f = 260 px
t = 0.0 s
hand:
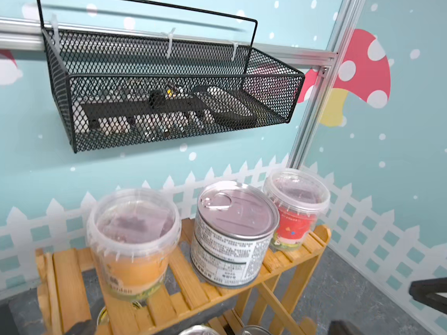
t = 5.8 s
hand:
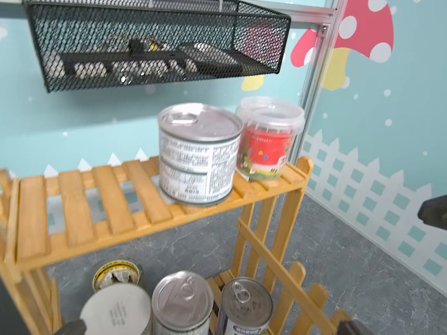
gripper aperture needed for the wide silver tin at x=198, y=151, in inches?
2.6 inches
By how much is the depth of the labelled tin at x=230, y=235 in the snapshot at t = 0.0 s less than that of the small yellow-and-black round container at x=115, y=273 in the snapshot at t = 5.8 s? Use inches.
11.2 inches
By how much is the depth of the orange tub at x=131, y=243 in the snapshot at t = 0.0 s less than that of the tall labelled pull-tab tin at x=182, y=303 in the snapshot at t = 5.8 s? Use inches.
5.0 inches
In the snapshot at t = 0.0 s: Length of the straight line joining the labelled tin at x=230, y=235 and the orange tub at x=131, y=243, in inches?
3.0 inches
